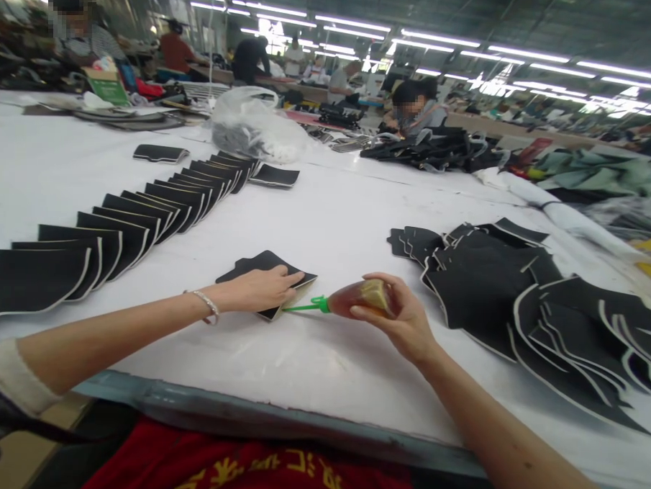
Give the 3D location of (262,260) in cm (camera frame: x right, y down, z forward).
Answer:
(-11.1, 3.8, 38.0)

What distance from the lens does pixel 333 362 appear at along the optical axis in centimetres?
28.6

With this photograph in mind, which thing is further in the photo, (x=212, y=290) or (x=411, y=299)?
(x=411, y=299)

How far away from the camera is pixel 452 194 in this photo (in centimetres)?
91.2

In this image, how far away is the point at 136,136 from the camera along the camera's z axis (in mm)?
747

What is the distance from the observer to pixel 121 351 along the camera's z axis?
0.182 m

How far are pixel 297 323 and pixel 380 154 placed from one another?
1041mm

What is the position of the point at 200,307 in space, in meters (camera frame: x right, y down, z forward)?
(-0.126, 0.085, 0.210)

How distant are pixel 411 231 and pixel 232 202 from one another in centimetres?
44.5

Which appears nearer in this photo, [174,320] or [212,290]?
[174,320]

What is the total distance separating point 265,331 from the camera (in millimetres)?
296

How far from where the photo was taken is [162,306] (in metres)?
0.199

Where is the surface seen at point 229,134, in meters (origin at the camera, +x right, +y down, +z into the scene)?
(-0.333, -0.503, 0.754)

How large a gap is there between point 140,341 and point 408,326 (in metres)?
0.272

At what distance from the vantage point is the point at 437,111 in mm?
1622

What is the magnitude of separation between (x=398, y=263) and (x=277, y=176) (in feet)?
1.541

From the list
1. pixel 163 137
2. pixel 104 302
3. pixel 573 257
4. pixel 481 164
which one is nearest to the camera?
pixel 104 302

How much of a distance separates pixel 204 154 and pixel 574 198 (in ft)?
4.652

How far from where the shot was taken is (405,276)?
45.8 centimetres

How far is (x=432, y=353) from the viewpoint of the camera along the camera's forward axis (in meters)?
0.254

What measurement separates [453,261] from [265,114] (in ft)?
2.502

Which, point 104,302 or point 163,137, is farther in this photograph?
point 163,137

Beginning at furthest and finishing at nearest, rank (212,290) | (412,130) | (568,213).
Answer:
(412,130) > (568,213) > (212,290)
